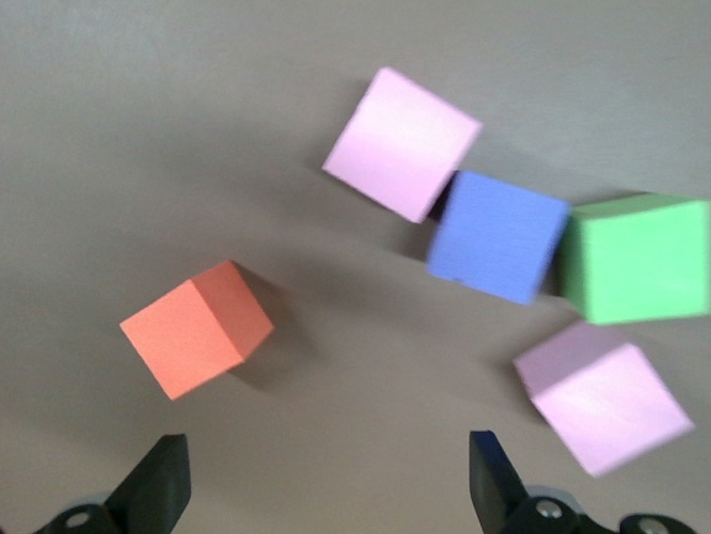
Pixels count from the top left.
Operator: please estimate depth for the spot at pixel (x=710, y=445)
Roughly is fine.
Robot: 317 mm
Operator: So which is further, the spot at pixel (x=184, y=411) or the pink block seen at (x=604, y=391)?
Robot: The spot at pixel (x=184, y=411)
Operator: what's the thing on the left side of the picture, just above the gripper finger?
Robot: an orange block
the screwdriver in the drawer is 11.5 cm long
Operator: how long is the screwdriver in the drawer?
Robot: 11.5 cm
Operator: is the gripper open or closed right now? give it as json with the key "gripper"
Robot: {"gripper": "open"}
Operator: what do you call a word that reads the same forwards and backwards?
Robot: it's called a palindrome.
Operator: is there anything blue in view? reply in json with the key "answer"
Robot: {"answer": "yes"}
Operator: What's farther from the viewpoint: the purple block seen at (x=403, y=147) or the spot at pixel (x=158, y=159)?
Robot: The spot at pixel (x=158, y=159)
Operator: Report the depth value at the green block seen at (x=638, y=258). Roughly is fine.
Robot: 247 mm
